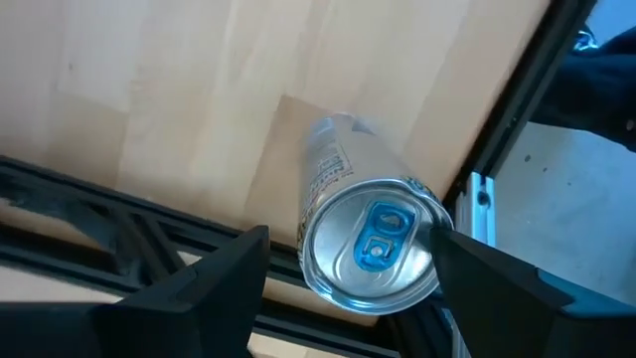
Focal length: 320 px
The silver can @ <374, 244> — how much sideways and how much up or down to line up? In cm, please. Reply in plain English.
Aiming the tool tip at the silver can @ <374, 244> without moving forward requires 0.9cm right and 0.4cm down.
